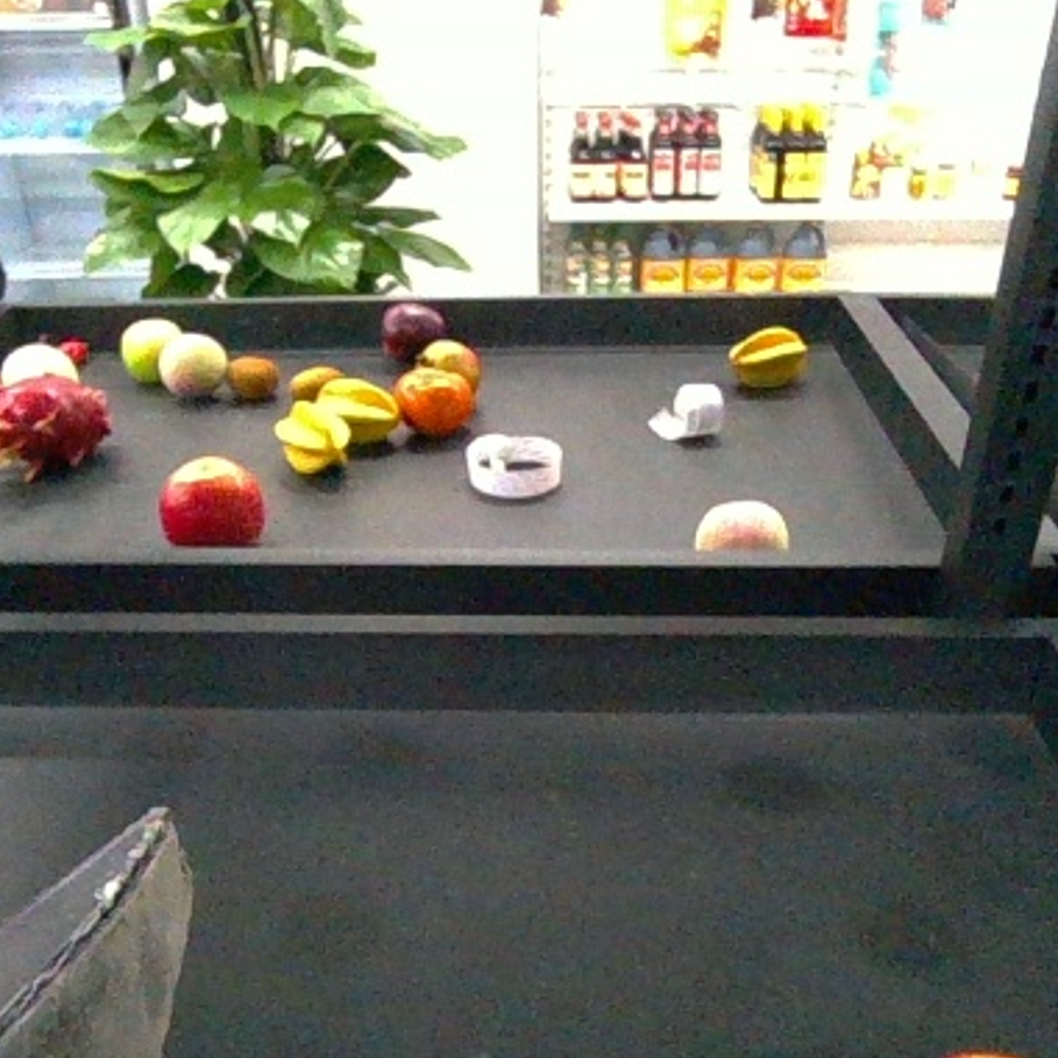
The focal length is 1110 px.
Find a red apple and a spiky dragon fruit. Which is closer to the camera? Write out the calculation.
Red apple: pixel (212, 505), depth ≈ 100.1 cm
Spiky dragon fruit: pixel (40, 424), depth ≈ 117.3 cm
Comparison: 100.1 < 117.3
Closer: red apple
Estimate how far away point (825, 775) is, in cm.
74.9
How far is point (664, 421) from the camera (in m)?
1.249
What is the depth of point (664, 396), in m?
1.336
